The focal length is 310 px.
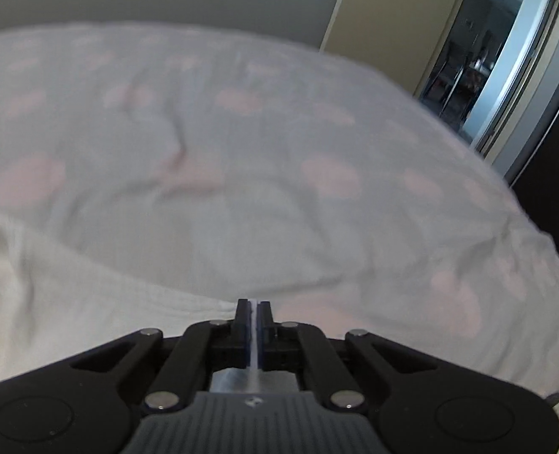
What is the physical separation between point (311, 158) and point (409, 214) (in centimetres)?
12.1

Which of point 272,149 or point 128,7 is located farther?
point 128,7

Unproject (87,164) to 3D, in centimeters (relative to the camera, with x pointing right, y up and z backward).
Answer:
(-16.1, 5.4, -23.0)

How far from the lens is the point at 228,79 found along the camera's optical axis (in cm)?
44.6

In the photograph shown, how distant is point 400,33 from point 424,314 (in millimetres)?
1733

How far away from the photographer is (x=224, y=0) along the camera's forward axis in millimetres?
1178

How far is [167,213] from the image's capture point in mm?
220

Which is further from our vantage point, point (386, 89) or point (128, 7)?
point (128, 7)

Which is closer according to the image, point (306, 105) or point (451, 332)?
point (451, 332)

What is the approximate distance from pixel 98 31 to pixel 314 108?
0.547 m

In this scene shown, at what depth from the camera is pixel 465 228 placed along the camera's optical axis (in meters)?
0.338

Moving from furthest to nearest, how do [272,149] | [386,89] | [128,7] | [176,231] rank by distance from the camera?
1. [128,7]
2. [386,89]
3. [272,149]
4. [176,231]

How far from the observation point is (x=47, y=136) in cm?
24.1

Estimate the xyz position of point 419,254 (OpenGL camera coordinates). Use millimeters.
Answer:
(131, -25, -275)

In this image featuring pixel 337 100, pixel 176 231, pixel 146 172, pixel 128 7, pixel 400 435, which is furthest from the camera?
pixel 128 7

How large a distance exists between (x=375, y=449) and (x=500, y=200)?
56.1cm

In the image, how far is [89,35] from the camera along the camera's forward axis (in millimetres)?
504

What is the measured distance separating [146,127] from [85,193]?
0.113 metres

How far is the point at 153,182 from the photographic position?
23.7 centimetres

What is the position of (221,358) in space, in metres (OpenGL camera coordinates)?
(-0.017, -0.039, -0.088)

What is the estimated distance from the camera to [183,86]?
38.7 centimetres

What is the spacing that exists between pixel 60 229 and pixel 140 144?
12.1 cm

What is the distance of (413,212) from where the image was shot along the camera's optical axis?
12.69 inches
